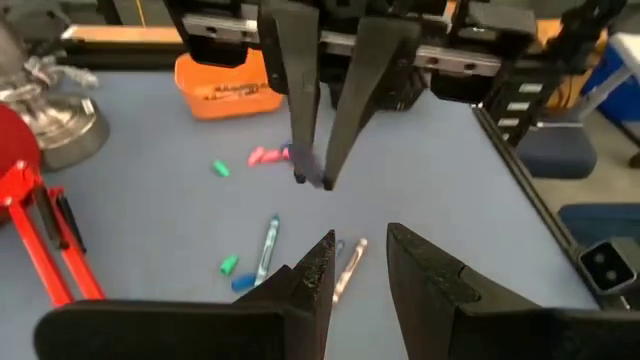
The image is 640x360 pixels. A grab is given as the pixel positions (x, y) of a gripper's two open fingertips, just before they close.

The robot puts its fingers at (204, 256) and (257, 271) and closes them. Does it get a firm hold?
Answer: Yes

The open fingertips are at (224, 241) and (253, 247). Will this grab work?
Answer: No

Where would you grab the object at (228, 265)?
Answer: [[214, 262], [245, 269]]

